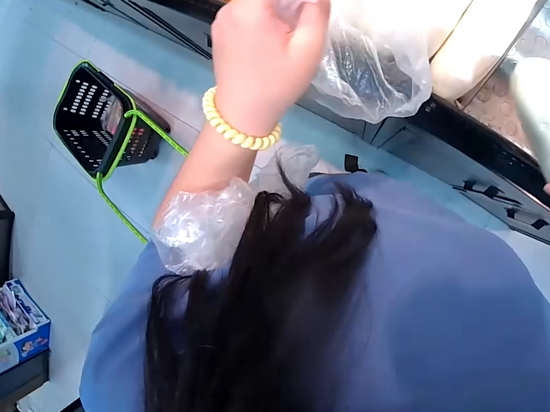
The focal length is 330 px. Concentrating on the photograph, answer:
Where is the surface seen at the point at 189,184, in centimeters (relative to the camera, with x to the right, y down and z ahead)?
(-7.3, -1.7, 26.8)

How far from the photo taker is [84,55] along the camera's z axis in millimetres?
1683

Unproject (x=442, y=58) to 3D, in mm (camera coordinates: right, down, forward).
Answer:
(221, -193, 355)

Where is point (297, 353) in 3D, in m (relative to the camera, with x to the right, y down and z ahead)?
(0.010, 0.076, 0.154)

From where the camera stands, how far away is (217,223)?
0.762ft

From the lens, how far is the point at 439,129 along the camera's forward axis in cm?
47.6

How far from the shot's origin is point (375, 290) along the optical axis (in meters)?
0.18

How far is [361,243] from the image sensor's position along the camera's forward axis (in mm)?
210

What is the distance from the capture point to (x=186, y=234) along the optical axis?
22.7 cm

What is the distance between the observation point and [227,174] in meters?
0.25

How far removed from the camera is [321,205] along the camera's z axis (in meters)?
0.25

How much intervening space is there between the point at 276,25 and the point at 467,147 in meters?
0.43

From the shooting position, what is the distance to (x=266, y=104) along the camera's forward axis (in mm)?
206
